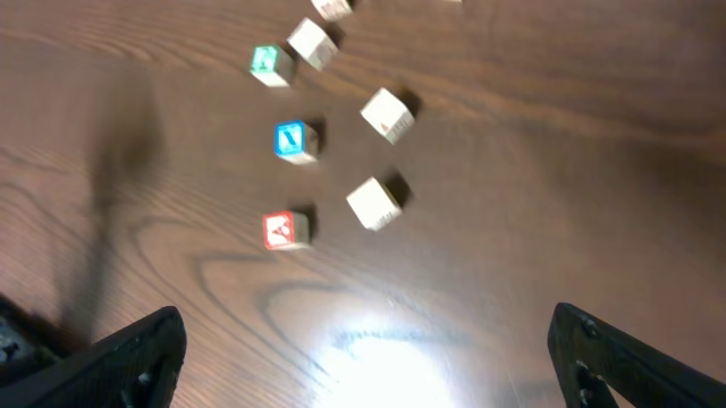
[request] Camera distance of the wooden cube seen at [315, 49]? No need to be exact.
[reply] Close to 357 mm.
[request] To grasp the wooden cube seen at [315, 49], what opening width is needed? No need to be exact.
[reply] Best guess: 44 mm.
[request] Is the block seen at [374, 204] small enough across to fit a 20 mm opening?
[reply] No.
[request] How far does the camera sit from the block seen at [374, 204]? No need to be exact.
[reply] I'd say 306 mm.
